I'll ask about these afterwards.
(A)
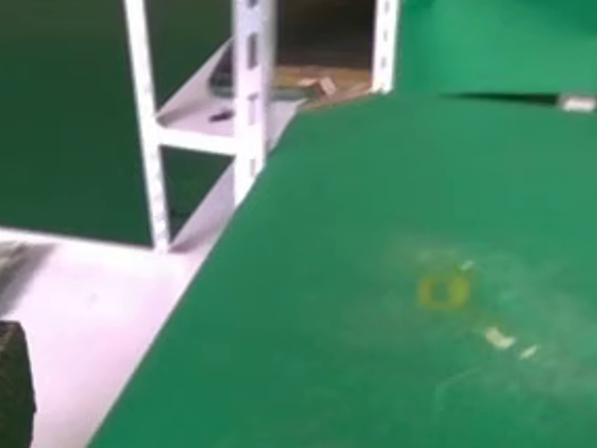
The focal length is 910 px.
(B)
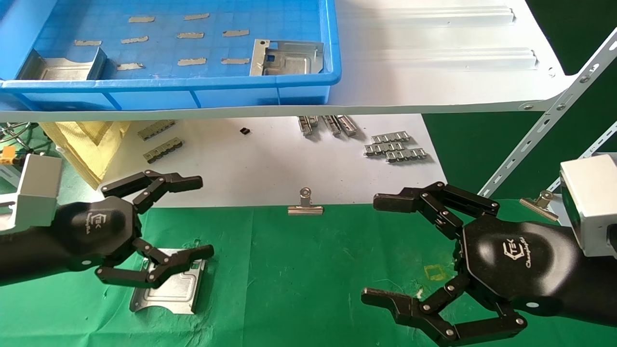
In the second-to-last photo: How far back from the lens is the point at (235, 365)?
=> 49.5 cm
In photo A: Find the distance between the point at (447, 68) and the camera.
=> 124.8 cm
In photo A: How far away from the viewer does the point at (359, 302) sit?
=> 54.4 cm
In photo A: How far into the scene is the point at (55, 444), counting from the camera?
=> 59.2 cm
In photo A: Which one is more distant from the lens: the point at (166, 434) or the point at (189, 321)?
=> The point at (189, 321)
